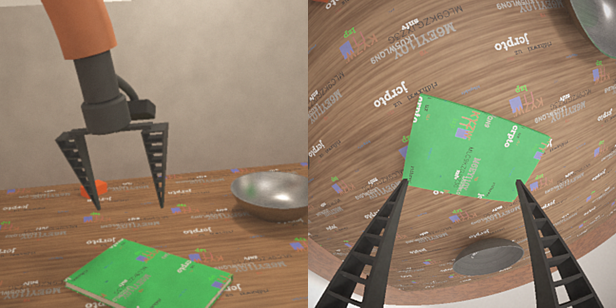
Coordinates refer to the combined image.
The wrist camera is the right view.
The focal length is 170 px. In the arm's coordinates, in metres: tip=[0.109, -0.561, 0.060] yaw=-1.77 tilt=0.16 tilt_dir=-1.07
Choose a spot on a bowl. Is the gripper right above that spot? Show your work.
Bowl: at (488, 256)
Spot straight below the gripper: (453, 138)
Offset right in the image ≈ 0.092 m
Offset up in the image ≈ -0.375 m
Image right, in the arm's axes = (cos(yaw), sin(yaw)) = (cos(-1.77), sin(-1.77)) = (-0.198, -0.980)
Image up, in the arm's axes = (-sin(yaw), cos(yaw)) = (0.980, -0.198)
Move = offset right · image right + offset up · image up = 0.092 · (-0.198, -0.980) + (-0.375) · (0.980, -0.198) = (-0.386, -0.016) m
New position = tip + move = (0.109, -0.561) + (-0.386, -0.016) = (-0.277, -0.577) m
Distance to move = √((-0.386)² + (-0.016)²) = 0.386 m
Lined up (within 0.02 m)? 0.386 ≥ 0.02, so no
